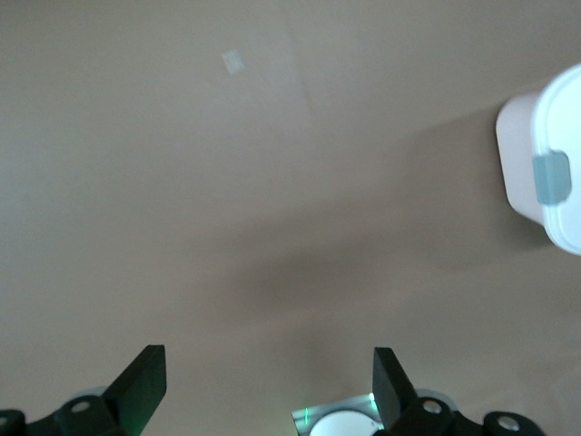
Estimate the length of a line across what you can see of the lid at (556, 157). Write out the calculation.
Actual size ≈ 20.4 cm
Edges: (556, 78), (556, 243)
Apparent size = 243 - 78 = 165 px
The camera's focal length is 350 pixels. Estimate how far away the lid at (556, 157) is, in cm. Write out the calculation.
Depth = focal length * actual size / apparent size = 350 * 20.4 / 165 = 43.3 cm
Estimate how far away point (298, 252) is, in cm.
60.2
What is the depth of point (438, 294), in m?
0.622
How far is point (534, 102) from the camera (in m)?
0.428
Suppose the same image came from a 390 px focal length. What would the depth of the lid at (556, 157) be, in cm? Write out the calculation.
Depth = focal length * actual size / apparent size = 390 * 20.4 / 165 = 48.2 cm
